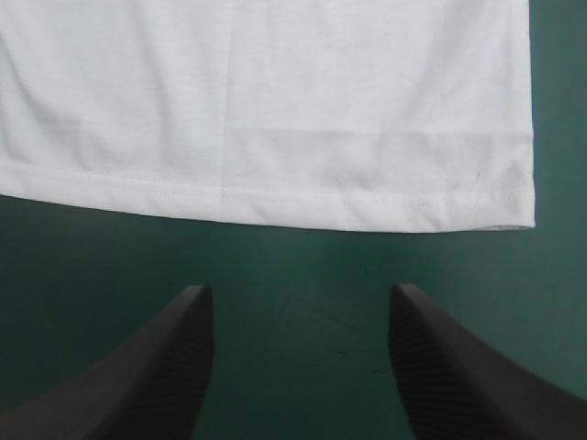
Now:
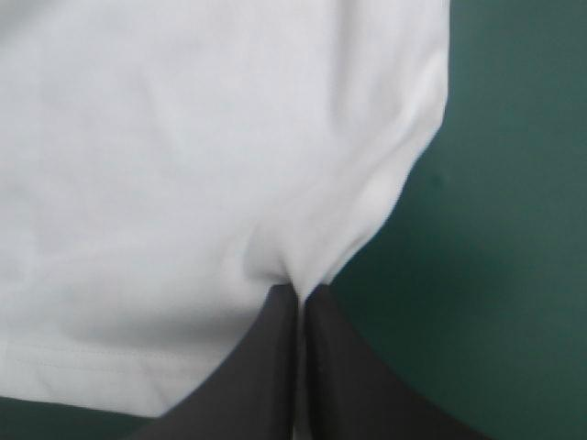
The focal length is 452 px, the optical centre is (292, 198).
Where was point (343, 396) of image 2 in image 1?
on the gripper
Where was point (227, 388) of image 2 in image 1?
on the gripper
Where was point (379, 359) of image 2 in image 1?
on the gripper
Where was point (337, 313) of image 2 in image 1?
on the gripper
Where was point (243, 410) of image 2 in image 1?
on the gripper
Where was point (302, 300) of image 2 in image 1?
on the gripper
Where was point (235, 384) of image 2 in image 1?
on the gripper
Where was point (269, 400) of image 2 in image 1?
on the gripper
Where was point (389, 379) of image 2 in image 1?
on the gripper
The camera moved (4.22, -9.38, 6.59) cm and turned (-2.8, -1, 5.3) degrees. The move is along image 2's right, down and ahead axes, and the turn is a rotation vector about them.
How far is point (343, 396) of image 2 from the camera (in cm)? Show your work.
Same point in image 1: it moves with the camera, so can't triangulate
Estimated depth ≈ 7.0 cm
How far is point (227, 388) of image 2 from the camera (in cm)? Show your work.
Same point in image 1: it moves with the camera, so can't triangulate
Estimated depth ≈ 7.3 cm
